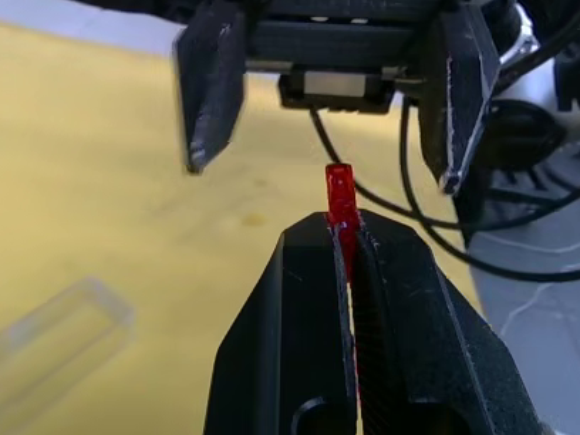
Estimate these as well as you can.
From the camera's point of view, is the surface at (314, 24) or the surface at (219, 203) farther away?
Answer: The surface at (219, 203)
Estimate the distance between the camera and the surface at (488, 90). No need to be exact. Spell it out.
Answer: Thirteen centimetres
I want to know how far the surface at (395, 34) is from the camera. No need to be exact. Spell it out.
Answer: Sixteen centimetres
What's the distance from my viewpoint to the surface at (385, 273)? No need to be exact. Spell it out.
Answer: Seven centimetres
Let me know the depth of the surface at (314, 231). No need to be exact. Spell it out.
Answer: Eight centimetres
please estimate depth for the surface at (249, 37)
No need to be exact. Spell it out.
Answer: Seventeen centimetres
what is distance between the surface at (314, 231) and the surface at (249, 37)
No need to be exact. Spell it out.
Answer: Ten centimetres
